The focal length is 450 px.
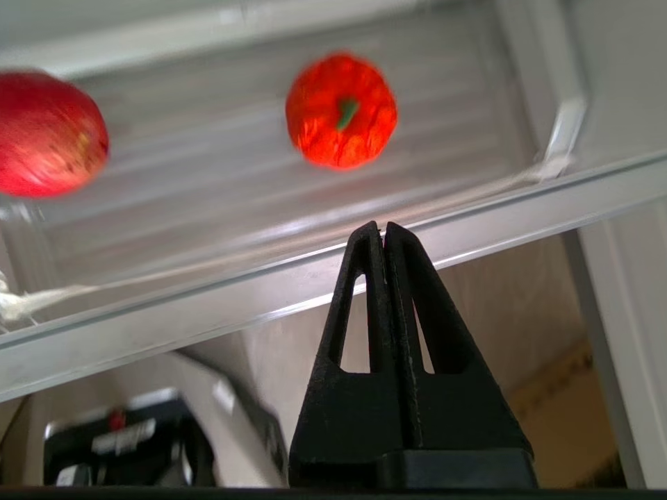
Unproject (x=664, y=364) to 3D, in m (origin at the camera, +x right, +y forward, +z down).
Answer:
(0.247, 0.327, 0.086)

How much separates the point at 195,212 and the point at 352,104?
143mm

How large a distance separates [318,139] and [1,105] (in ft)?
0.61

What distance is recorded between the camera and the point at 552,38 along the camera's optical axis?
0.30 metres

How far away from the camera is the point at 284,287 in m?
0.21

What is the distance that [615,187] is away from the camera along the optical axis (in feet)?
0.77

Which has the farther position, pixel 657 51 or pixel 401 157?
pixel 401 157

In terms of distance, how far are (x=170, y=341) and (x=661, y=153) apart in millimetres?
273

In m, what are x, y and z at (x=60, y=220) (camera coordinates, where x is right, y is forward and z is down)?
(-0.197, 0.326, -0.021)

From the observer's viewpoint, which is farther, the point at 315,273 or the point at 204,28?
the point at 204,28

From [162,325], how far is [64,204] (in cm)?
18.0

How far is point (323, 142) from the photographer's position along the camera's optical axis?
0.30 meters

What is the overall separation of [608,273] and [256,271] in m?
0.29

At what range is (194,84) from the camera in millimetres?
344

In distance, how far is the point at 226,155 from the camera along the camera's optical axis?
0.34 meters

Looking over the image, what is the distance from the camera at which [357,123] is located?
29.1cm

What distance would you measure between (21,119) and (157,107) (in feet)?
0.31

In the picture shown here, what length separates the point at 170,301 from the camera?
0.21m

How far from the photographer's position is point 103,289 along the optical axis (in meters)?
0.33

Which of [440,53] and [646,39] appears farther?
[440,53]

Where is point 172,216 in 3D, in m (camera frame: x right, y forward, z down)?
(-0.120, 0.338, -0.025)
